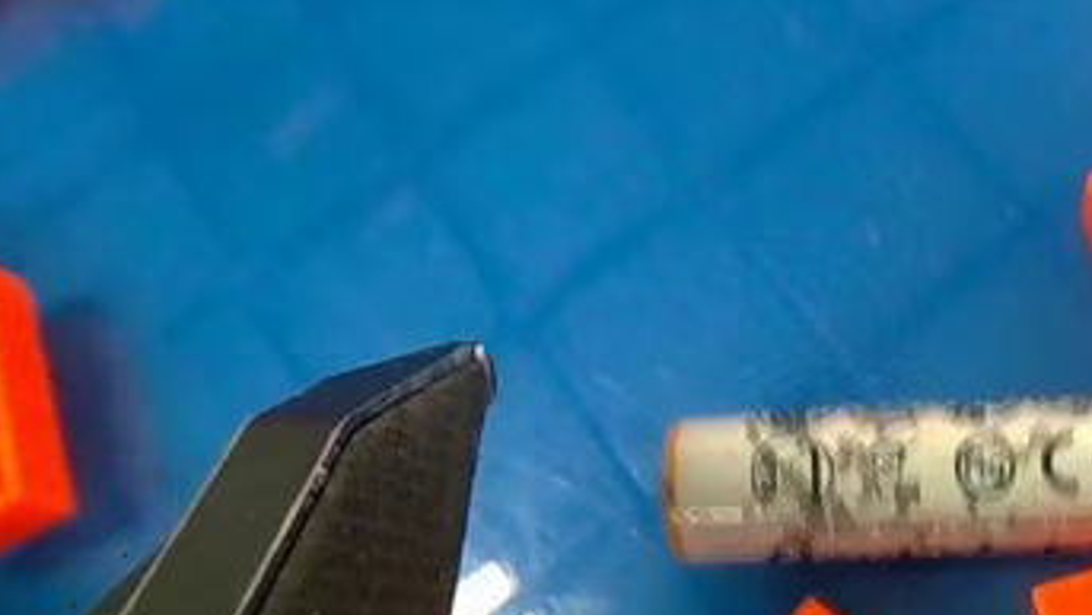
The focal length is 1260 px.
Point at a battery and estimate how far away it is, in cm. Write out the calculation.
Pixel: (1033, 476)
Edges: (921, 407), (928, 557)
Size in pixels = sqrt((928 - 921)**2 + (557 - 407)**2) = 150 px
Actual size ~ 1.4 cm
Depth = focal length * actual size / size in pixels = 1260 * 1.4 / 150 = 11.8 cm
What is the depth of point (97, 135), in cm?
16.2
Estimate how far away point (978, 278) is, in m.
0.134
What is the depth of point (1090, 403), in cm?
11.8
